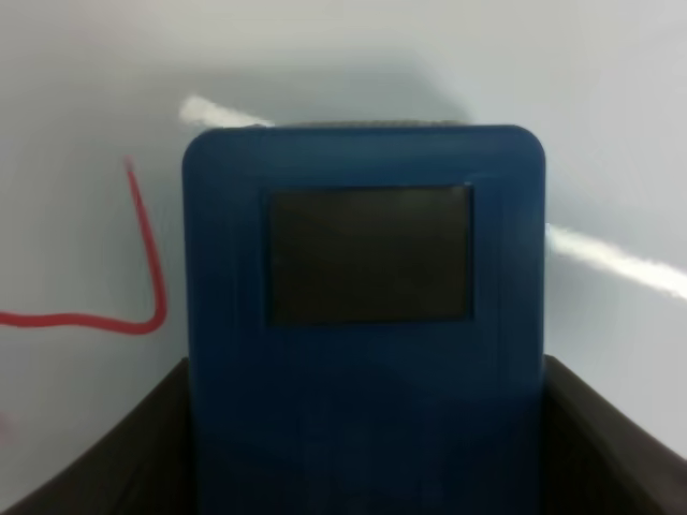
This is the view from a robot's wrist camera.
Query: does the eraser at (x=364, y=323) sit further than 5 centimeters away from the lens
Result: Yes
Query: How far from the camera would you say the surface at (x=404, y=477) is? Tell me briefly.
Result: Roughly 9.8 centimeters from the viewpoint.
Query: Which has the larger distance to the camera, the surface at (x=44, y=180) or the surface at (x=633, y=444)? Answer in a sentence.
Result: My answer is the surface at (x=44, y=180).
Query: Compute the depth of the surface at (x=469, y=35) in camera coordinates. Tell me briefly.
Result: Maybe 14.8 centimeters.
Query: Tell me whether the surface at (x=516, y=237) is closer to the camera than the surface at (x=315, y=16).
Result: Yes
